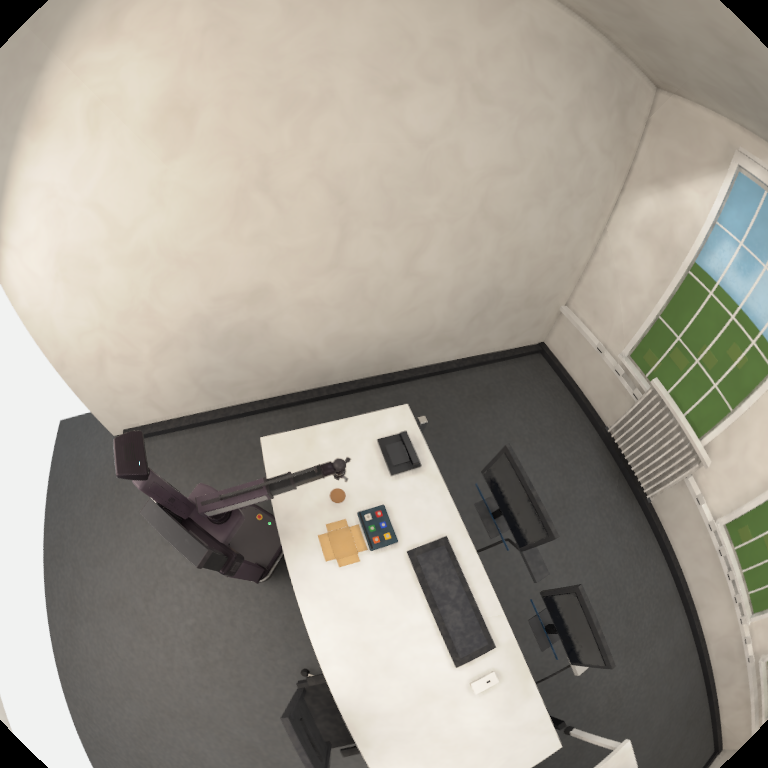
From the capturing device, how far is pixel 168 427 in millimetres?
2635

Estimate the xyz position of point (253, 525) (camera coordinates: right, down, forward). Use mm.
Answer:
(-1008, 1093, 2054)

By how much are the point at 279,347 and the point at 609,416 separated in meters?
3.934

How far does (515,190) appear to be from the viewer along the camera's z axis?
2037 millimetres

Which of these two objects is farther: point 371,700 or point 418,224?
point 418,224

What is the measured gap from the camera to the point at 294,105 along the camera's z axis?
3.797ft

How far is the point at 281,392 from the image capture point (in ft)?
9.981

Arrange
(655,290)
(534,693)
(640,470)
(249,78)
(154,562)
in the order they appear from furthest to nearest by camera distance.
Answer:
(640,470)
(655,290)
(154,562)
(534,693)
(249,78)

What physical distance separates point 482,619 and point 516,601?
3.390 feet

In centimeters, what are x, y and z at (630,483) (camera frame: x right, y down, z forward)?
(306.5, 123.7, 281.8)

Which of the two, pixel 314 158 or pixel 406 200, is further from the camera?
pixel 406 200

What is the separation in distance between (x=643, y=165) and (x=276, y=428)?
4837mm

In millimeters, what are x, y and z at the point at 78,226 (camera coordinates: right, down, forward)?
(-1922, -991, 1051)

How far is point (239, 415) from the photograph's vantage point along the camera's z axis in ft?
9.485

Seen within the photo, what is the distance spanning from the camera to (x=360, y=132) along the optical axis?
1.415m

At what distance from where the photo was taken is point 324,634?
1281 millimetres

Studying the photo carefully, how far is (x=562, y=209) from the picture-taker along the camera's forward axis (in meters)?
2.301

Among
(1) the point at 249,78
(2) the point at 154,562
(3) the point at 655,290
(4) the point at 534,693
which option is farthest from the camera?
(3) the point at 655,290

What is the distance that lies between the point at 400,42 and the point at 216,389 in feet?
10.269

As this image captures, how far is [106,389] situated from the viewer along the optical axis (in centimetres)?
205.6

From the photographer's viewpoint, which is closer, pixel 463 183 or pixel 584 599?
pixel 584 599

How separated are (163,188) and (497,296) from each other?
3095mm

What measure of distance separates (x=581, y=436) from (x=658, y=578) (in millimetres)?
2176
